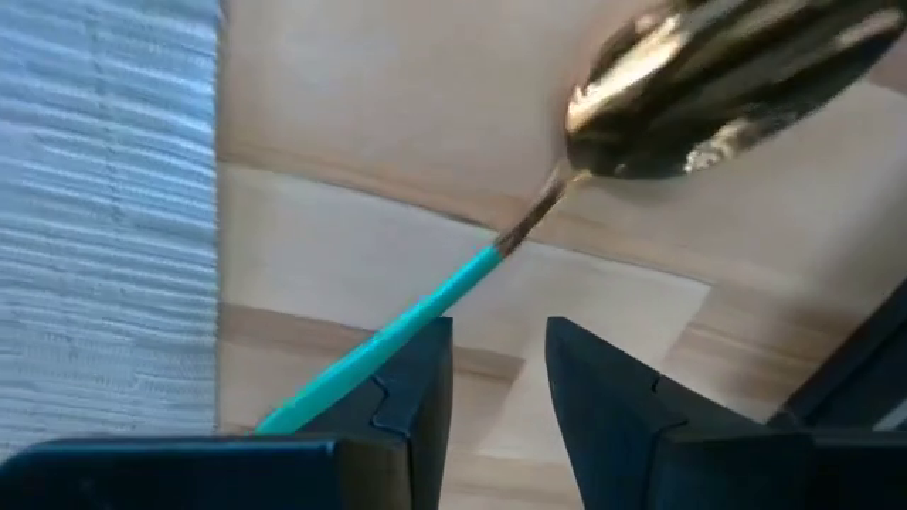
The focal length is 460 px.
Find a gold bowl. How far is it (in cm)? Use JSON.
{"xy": [710, 85], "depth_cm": 7.9}
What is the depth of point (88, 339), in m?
0.112
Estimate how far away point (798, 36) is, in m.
0.076
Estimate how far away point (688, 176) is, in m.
0.095
